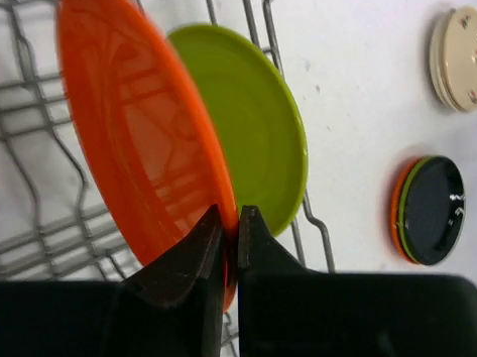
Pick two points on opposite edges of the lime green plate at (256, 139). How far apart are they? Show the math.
Actual size ~ 12.2 cm
Edges: (214, 24), (294, 220)
Size in pixels = sqrt((294 - 214)**2 + (220 - 24)**2) = 212 px
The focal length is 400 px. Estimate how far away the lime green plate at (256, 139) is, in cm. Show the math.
Distance = focal length * actual size / size in pixels = 400 * 12.2 / 212 = 23.0 cm
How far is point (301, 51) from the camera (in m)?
0.407
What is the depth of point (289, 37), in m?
0.397
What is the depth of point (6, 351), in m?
0.031
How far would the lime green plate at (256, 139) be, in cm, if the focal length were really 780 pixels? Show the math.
Distance = focal length * actual size / size in pixels = 780 * 12.2 / 212 = 44.9 cm
